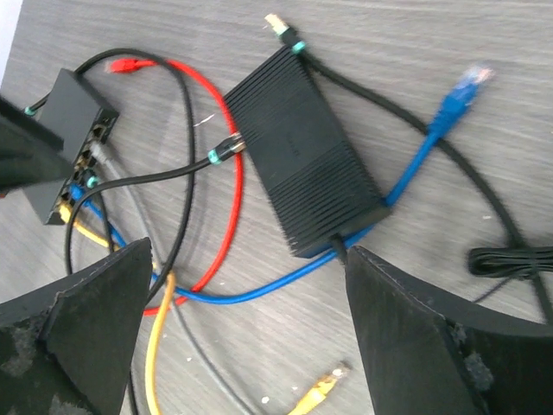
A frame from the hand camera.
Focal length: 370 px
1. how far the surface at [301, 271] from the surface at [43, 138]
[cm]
Around 24.4 cm, point to point.
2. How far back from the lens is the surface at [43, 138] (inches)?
It's 12.1 in away.
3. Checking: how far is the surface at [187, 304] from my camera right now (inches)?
The depth is 13.1 in.
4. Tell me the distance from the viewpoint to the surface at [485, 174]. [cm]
Estimated at 22.9 cm.
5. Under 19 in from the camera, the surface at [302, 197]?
yes
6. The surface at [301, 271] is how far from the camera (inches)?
Its depth is about 10.8 in.
